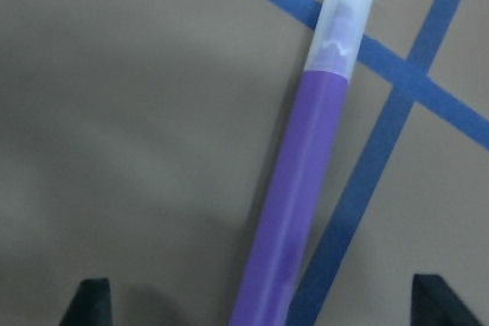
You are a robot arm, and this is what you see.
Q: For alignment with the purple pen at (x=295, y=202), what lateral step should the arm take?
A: 1.2 centimetres to the right, roughly.
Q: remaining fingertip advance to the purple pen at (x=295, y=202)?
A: About 1.4 centimetres along the axis.
